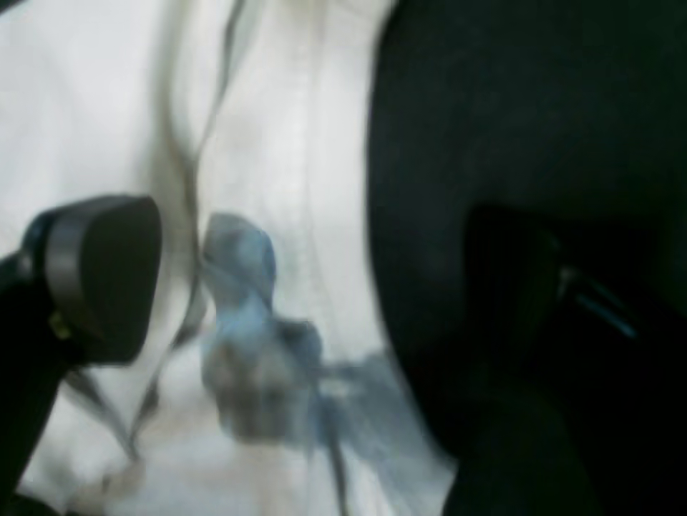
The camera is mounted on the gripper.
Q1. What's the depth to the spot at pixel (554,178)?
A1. 10.2 cm

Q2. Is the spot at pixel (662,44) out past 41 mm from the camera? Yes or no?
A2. yes

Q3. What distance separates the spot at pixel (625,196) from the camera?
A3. 10.4 cm

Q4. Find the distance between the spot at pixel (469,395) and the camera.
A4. 12.8 cm

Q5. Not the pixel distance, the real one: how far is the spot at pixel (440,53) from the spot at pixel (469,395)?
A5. 10.1 cm

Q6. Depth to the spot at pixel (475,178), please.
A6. 10.6 cm

